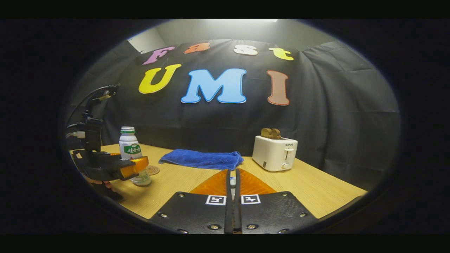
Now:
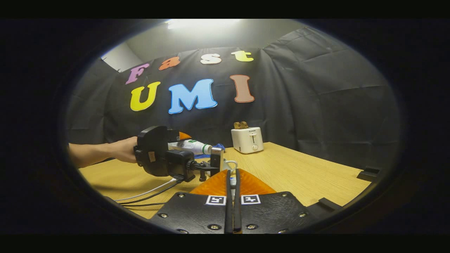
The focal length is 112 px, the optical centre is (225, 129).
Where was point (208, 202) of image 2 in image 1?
on the gripper
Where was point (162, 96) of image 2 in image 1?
[179, 80]
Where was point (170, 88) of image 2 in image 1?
[191, 73]
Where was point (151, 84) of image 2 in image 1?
[170, 66]
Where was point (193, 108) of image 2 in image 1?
[214, 101]
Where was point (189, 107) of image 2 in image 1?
[208, 98]
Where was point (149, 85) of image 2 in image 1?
[167, 67]
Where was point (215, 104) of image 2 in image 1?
[243, 100]
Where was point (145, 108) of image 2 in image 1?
[154, 91]
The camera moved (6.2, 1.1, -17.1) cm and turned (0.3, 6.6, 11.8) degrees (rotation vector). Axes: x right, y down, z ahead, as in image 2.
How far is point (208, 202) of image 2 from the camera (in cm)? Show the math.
Match in image 1: it moves with the camera, so can't triangulate
Depth ~ 6.3 cm
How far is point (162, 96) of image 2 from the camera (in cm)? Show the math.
Match in image 1: (179, 80)
Lens distortion: too large to triangulate
Depth ~ 79.6 cm
